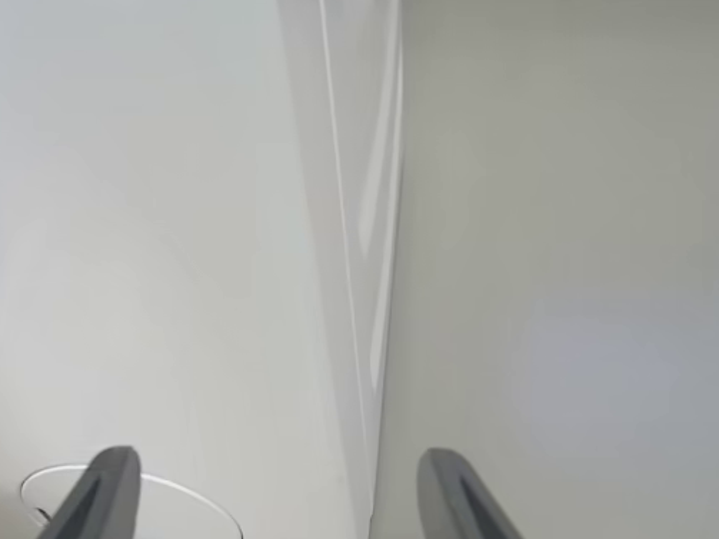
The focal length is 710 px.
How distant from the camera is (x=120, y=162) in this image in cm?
15.7

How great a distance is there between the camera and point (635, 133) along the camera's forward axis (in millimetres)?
598

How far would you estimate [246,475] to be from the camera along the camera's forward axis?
0.833 ft

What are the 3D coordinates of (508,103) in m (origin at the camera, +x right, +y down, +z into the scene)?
(0.125, -0.140, 0.643)

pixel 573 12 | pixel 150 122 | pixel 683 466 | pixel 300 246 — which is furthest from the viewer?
pixel 573 12

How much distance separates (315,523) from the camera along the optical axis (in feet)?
0.919

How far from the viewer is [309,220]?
0.167 meters

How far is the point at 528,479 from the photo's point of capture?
1.263 feet

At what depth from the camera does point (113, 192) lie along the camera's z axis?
16.3 centimetres

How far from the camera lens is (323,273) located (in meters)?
0.184

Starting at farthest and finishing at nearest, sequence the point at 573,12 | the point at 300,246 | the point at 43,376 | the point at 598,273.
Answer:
the point at 573,12 > the point at 598,273 > the point at 43,376 > the point at 300,246

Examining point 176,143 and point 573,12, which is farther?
point 573,12

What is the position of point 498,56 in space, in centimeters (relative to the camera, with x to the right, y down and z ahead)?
(12.6, -19.5, 69.8)

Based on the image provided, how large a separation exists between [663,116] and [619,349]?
0.248 m

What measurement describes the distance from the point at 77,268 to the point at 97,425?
0.270 feet

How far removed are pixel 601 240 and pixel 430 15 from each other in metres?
0.360

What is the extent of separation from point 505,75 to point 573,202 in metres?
0.180

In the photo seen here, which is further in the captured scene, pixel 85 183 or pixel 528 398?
pixel 528 398

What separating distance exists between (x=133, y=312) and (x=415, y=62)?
1.834ft

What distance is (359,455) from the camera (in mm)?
274

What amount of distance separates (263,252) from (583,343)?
1.073 ft

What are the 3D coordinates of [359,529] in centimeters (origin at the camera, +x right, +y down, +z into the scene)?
(0.1, 11.3, 29.6)

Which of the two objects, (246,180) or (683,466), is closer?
(246,180)
